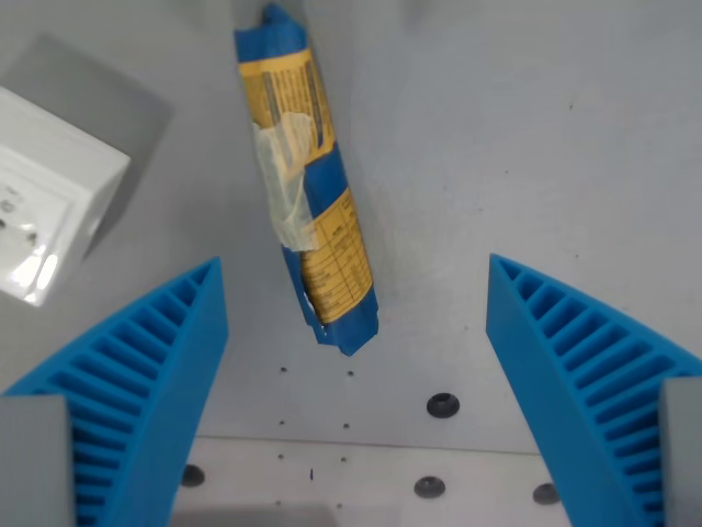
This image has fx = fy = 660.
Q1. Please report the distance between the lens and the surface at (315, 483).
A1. Its depth is about 0.393 m.

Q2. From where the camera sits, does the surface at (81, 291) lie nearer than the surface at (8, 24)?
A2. Nope.

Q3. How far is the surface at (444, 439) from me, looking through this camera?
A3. Around 0.379 m.

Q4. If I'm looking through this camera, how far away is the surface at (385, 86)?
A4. Somewhere near 0.286 m.

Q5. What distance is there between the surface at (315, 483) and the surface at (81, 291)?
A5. They're about 0.172 m apart.

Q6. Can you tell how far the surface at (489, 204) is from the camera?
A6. 0.312 m or so.

